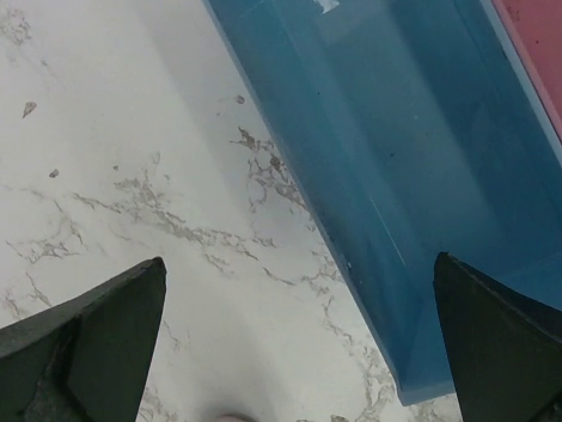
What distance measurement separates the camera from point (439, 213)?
203 mm

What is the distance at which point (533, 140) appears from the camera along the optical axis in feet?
0.61

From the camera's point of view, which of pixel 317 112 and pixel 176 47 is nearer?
pixel 317 112

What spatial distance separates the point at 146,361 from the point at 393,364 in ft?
0.25

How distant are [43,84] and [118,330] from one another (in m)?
0.20

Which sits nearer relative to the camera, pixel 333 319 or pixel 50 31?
pixel 333 319

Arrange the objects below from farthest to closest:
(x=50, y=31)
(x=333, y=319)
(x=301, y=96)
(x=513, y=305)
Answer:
(x=50, y=31) > (x=333, y=319) > (x=301, y=96) > (x=513, y=305)

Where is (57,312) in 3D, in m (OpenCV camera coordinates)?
(-0.048, 0.022, 0.103)

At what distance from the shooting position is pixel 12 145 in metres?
0.27

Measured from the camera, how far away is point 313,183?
0.532 ft

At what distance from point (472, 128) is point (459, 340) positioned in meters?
0.10

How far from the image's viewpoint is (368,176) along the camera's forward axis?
21.0 cm

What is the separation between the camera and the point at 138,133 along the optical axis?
24.7 centimetres

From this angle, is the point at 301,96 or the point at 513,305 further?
the point at 301,96

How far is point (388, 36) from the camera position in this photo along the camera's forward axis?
19.8 centimetres

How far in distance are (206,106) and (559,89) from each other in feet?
0.51

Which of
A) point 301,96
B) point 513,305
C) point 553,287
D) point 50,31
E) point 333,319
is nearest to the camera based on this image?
point 513,305

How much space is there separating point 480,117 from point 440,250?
60 millimetres

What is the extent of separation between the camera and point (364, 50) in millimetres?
202

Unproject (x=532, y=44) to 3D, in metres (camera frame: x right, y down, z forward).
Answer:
(0.100, -0.066, 0.181)

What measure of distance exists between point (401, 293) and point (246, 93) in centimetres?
11.7

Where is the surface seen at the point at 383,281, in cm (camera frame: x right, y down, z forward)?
(4.0, 2.8, 18.1)

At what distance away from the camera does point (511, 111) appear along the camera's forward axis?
188 mm
